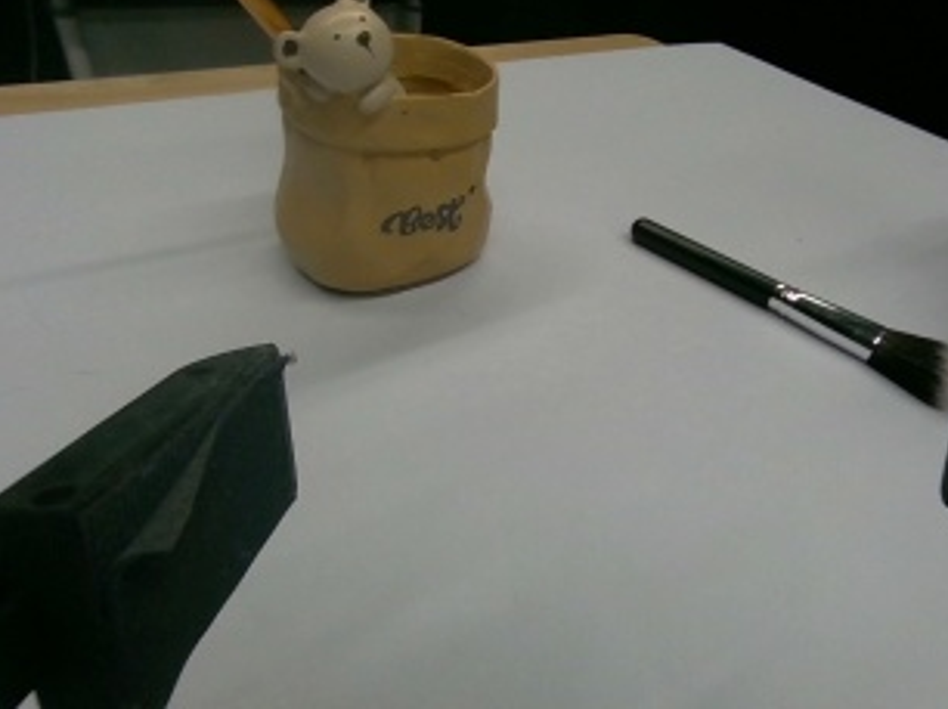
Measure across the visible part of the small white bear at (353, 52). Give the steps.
True size: about 3.2 cm
Endpoints: (307, 91), (385, 25)
Apparent size = sqrt((385 - 307)^2 + (91 - 25)^2) = 102 px
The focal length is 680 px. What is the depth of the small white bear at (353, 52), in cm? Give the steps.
Depth = focal length * true size / apparent size = 680 * 3.2 / 102 = 21.3 cm
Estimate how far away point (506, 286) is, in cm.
27.7
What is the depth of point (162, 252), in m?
0.263
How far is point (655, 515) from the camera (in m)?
0.198
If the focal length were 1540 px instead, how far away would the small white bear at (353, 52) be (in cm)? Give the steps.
Depth = focal length * true size / apparent size = 1540 * 3.2 / 102 = 48.3 cm
